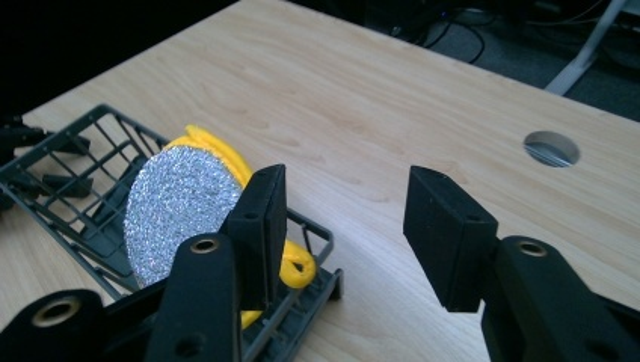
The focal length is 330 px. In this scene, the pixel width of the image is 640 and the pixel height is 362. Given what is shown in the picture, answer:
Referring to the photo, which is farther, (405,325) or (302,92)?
(302,92)

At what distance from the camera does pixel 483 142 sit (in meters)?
0.338

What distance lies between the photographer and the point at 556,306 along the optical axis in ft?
0.177

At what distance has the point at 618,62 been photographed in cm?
138.6

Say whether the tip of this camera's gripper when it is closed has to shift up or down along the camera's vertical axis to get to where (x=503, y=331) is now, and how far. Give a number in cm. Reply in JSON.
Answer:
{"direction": "down", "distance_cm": 2.4}

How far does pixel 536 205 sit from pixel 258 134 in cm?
28.5

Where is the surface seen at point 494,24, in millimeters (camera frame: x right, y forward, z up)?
(881, 1641, 786)

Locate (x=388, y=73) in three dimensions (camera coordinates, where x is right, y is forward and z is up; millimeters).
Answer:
(89, 423, 139)

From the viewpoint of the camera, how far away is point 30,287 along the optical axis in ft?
0.935

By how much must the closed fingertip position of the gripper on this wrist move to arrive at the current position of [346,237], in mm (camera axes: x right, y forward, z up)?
(15, 174, -43)

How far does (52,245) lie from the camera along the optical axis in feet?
1.013

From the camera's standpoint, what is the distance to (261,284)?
0.077 m

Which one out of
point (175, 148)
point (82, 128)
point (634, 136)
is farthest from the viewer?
point (634, 136)

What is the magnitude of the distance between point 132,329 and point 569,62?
1841mm

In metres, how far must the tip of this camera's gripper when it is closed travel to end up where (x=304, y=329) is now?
0.142

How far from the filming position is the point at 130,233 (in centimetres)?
19.7

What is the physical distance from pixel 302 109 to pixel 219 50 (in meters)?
0.199

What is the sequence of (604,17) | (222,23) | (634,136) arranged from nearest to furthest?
(634,136)
(222,23)
(604,17)

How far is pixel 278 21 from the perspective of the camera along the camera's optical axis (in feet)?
1.749

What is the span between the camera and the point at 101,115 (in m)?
0.267

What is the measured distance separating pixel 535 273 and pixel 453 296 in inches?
0.87

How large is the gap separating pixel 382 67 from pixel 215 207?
0.337 m

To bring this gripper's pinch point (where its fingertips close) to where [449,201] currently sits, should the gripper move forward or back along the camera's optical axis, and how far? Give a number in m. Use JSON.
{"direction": "back", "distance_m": 0.030}

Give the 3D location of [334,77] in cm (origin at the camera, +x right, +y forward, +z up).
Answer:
(1.9, 42.8, 13.5)

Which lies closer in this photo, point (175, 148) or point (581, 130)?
point (175, 148)

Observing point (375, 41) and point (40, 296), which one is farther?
point (375, 41)

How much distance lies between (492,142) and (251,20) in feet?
1.399
